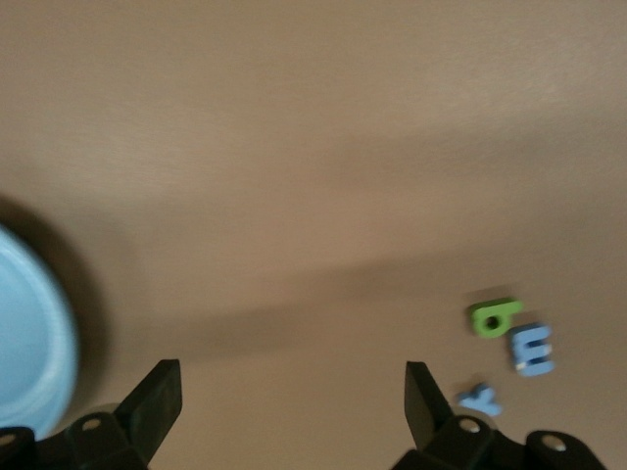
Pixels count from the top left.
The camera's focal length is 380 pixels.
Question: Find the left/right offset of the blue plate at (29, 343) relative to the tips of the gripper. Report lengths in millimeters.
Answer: 190 millimeters to the left.

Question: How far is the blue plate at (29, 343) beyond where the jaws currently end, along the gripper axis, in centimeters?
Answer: ~9.6 centimeters.

